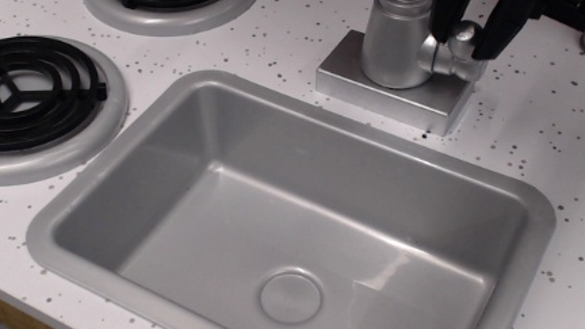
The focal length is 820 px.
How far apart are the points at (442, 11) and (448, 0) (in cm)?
0.9
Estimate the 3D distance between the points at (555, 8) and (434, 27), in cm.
6.3
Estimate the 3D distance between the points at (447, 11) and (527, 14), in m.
0.041
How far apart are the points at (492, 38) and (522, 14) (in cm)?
2.4
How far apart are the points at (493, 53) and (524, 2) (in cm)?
3.9
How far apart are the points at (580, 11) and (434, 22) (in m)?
0.073
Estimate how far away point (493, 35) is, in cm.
42.1
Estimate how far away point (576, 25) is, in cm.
40.4
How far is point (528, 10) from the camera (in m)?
0.399
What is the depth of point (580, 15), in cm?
39.9
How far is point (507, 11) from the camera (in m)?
0.406
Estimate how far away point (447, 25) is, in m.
0.430
